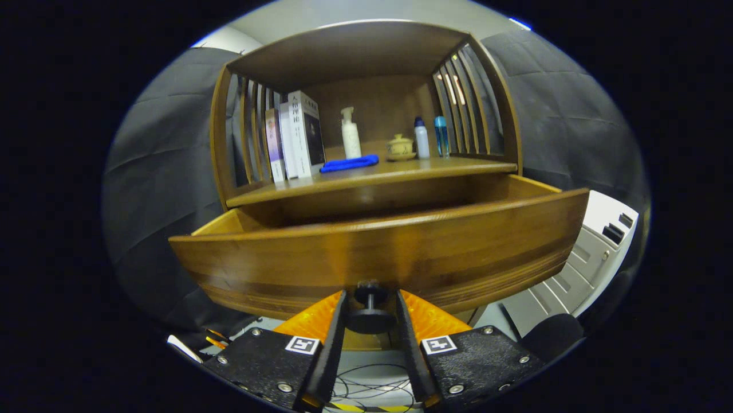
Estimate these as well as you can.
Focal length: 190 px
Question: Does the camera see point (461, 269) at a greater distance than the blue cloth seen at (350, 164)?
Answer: no

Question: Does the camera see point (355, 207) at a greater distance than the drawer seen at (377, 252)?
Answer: yes

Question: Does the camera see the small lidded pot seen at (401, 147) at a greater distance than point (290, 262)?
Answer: yes

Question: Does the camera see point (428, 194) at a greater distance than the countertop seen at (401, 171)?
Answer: yes

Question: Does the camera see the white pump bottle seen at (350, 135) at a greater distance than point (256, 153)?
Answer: yes

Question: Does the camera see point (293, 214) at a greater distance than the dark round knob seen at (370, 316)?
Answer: yes

